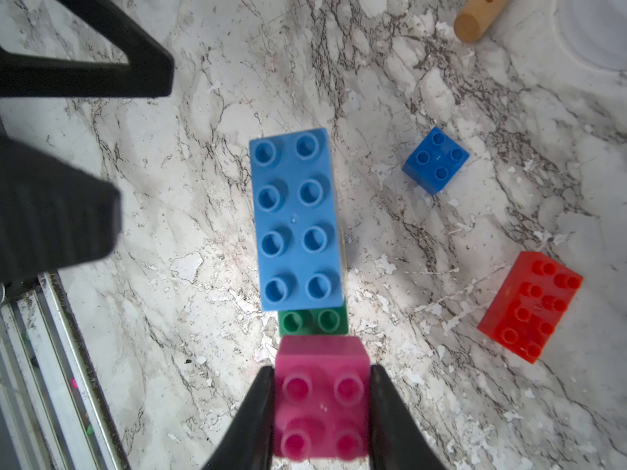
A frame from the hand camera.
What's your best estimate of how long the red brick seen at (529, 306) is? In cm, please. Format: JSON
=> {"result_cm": 6.2}
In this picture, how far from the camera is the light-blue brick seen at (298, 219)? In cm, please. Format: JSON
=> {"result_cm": 9.8}
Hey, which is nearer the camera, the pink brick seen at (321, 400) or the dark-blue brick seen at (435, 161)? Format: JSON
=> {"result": "pink brick"}
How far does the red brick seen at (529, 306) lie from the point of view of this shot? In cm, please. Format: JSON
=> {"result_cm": 17.6}
